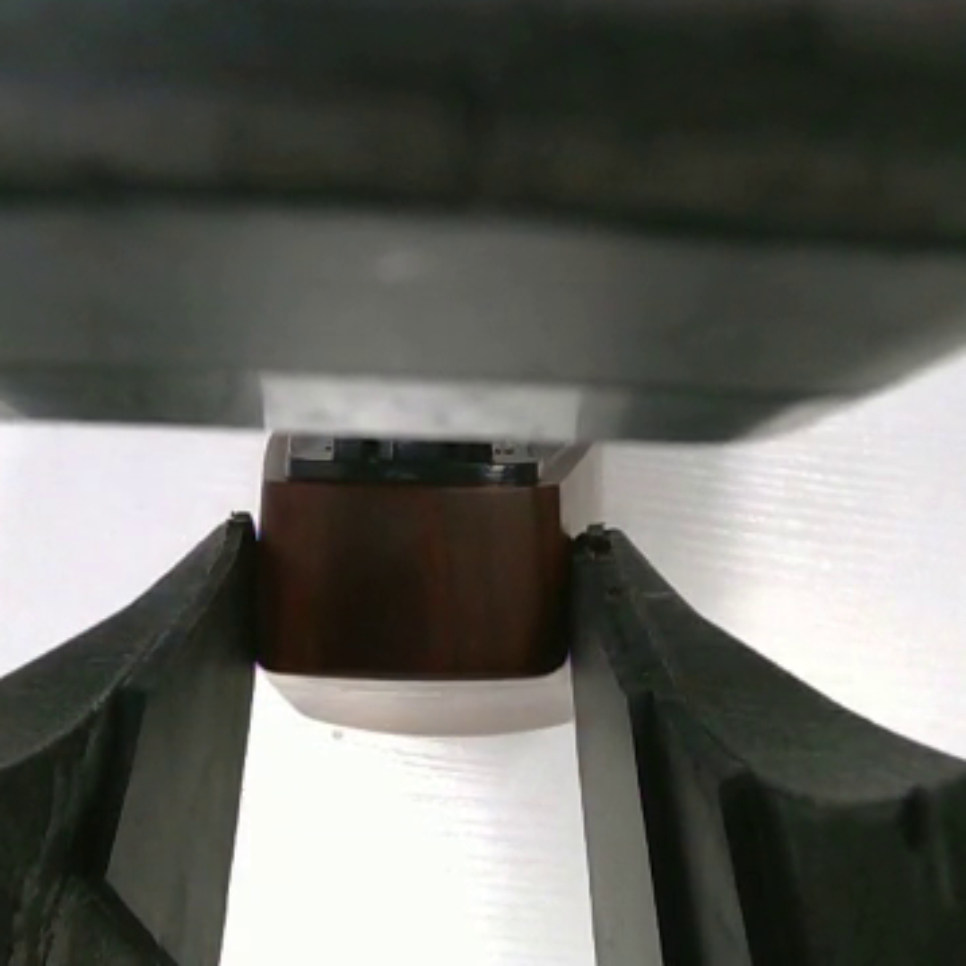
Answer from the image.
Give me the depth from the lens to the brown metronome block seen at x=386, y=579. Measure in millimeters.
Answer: 128mm
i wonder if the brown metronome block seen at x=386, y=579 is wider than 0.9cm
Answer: yes
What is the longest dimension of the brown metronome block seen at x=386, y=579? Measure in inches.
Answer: 1.5in
